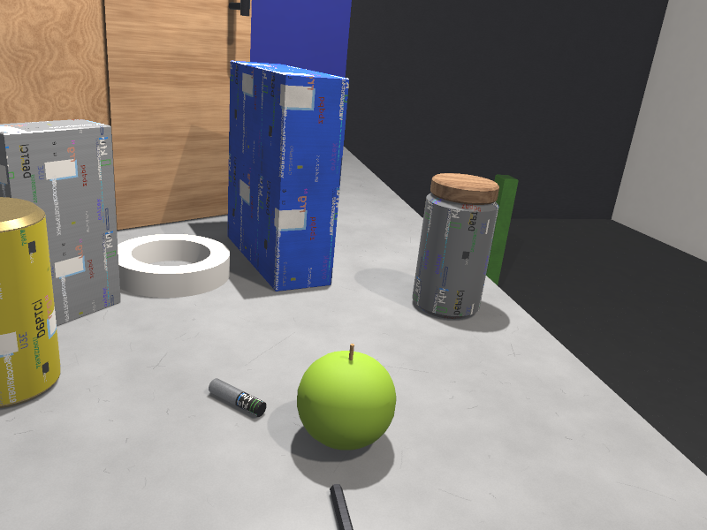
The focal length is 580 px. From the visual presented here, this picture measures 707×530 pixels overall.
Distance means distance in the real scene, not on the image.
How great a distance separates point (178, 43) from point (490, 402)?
20.73 inches

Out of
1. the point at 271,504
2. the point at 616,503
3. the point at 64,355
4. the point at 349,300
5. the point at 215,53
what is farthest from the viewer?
the point at 215,53

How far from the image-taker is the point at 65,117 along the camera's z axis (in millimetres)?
597

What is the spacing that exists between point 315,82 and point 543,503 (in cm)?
37.7

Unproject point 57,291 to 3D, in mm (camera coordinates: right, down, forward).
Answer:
(-235, 21, 461)

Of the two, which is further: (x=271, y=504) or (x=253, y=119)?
(x=253, y=119)

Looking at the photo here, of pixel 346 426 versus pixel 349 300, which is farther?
pixel 349 300

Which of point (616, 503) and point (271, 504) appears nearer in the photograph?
point (271, 504)

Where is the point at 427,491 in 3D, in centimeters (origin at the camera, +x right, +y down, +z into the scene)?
(4.2, 13.0, 33.3)

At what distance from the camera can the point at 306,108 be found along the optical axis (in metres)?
0.518

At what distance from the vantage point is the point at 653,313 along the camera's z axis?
2.378 m

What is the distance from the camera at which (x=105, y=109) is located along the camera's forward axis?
639mm

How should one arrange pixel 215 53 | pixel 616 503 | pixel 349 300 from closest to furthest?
pixel 616 503
pixel 349 300
pixel 215 53

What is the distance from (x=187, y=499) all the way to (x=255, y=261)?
33.5 cm

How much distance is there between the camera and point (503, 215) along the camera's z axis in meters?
2.184

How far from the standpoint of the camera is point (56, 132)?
16.73 inches

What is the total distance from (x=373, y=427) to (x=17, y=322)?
224 mm

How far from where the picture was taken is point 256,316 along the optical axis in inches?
20.40

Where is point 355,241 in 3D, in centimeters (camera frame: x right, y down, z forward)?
(0.3, -3.0, 74.0)

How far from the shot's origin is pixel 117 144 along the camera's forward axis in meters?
0.657

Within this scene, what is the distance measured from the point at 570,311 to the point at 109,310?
2.115 meters

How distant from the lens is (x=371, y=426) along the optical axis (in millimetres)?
336

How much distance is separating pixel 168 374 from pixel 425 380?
0.191m
